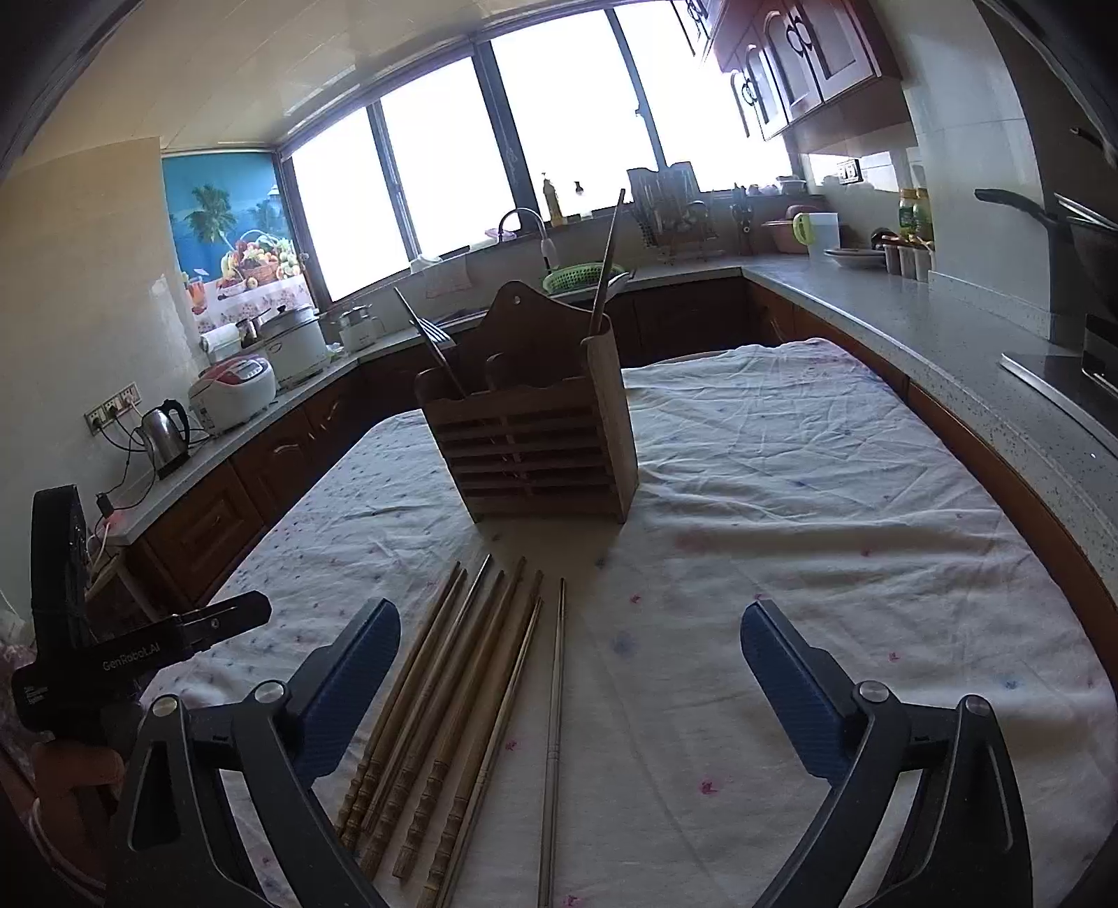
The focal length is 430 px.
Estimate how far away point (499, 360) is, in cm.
29.4
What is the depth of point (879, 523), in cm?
23.3
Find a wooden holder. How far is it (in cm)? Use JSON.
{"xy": [537, 439], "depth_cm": 30.9}
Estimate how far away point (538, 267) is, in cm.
170.3
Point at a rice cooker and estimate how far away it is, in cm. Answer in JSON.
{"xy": [235, 389], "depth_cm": 100.9}
